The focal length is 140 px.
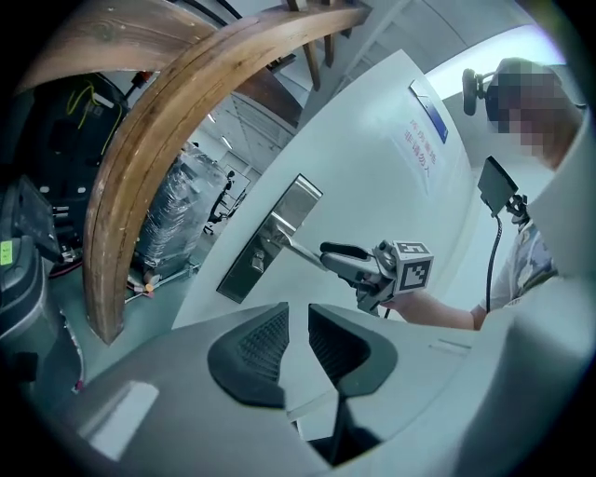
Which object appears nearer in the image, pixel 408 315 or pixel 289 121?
pixel 408 315

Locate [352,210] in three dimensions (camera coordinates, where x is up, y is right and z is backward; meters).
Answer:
(0.063, 0.134, -0.325)

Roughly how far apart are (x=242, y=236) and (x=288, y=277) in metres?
0.142

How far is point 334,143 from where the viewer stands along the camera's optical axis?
11.09 inches

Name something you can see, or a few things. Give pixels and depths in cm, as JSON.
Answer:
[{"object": "plate", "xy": [271, 244], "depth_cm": 29.5}]

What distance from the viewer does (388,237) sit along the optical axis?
367mm

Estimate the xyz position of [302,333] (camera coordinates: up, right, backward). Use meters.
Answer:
(-0.299, 0.015, -0.377)

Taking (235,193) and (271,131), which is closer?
(271,131)

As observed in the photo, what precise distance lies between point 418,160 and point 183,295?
1762 millimetres

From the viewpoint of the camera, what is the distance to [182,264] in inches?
43.45

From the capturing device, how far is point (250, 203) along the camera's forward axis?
273 millimetres

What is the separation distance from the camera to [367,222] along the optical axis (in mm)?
341

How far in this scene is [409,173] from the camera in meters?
0.342

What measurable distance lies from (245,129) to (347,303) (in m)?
3.924

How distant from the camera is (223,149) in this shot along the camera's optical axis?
3055 millimetres

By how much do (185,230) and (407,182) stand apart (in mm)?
1270

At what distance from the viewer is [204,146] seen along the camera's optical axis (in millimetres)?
2871

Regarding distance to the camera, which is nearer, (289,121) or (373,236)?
(373,236)
